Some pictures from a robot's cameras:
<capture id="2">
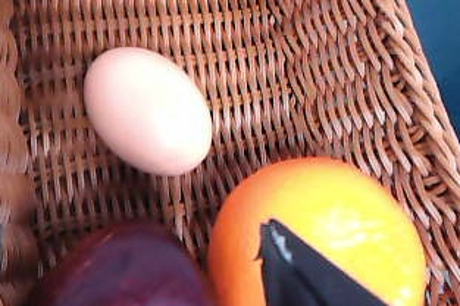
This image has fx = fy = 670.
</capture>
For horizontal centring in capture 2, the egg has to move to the right.
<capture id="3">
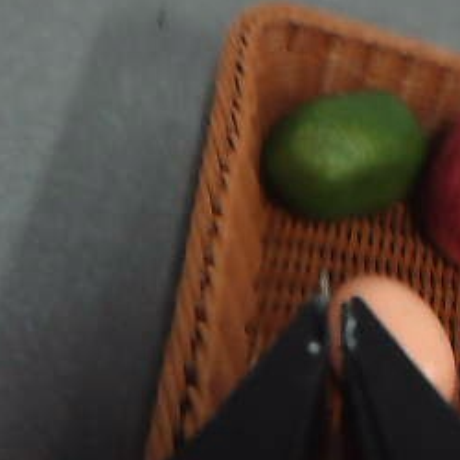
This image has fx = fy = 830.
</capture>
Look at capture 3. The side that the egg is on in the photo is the right.
